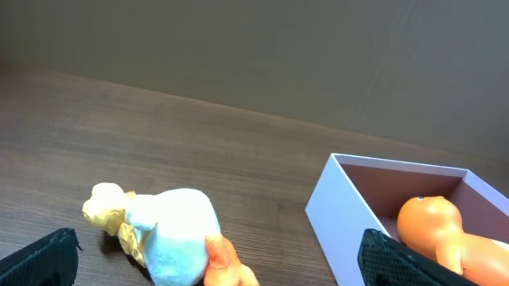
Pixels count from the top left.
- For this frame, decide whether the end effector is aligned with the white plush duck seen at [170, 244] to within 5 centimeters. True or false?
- false
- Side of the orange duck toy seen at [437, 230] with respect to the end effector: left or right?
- right
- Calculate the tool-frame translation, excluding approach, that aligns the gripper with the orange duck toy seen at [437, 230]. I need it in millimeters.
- 238 millimeters right, 157 millimeters down
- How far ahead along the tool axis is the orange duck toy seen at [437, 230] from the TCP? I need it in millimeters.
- around 172 millimeters
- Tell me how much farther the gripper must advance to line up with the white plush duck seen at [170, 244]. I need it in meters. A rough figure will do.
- around 0.10 meters
